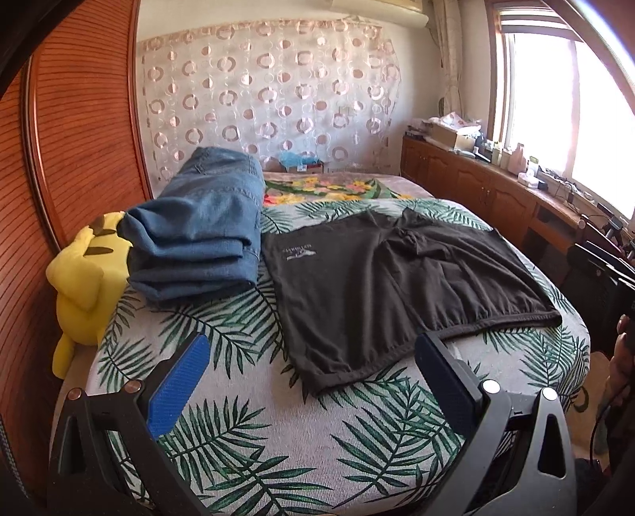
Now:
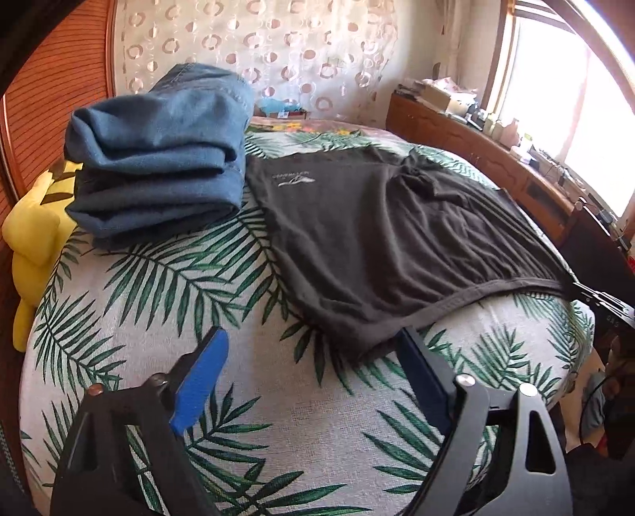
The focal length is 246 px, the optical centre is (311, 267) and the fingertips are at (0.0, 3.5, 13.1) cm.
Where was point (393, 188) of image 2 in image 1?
[380, 252]
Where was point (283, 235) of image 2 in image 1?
[285, 303]
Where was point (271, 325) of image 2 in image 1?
[276, 363]
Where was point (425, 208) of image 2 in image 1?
[406, 267]
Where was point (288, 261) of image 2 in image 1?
[287, 322]
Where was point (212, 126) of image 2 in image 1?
[232, 223]
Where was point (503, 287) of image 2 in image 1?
[468, 328]
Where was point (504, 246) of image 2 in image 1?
[480, 289]
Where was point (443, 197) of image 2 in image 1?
[425, 253]
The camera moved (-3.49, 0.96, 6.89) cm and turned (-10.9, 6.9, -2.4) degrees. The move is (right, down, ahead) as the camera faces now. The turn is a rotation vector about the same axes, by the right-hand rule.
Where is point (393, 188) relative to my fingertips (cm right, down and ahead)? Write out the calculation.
In image 1: (380, 252)
Lens distortion: too large to triangulate
Depth by eye ≈ 24.7 cm
Right of the camera ≈ 8.9 cm
Down from the camera ≈ -8.6 cm
From the fingertips = (right, down, depth) − fingertips = (8.9, -8.6, 24.7) − (0.0, 3.5, 13.1) = (8.9, -12.1, 11.6) cm
If I closed now, would that point be between the fingertips? no
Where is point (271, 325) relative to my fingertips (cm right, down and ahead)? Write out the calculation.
In image 1: (276, 363)
Lens distortion: too large to triangulate
Depth by eye ≈ 13.6 cm
Right of the camera = (x − centre x) × depth ÷ focal length = (271 − 311) × 13.6 ÷ 246 = -2.2 cm
Down from the camera = (y − centre y) × depth ÷ focal length = (325 − 267) × 13.6 ÷ 246 = 3.2 cm
From the fingertips = (right, down, depth) − fingertips = (-2.2, 3.2, 13.6) − (0.0, 3.5, 13.1) = (-2.2, -0.3, 0.5) cm
If I closed now, would that point be between the fingertips? maybe
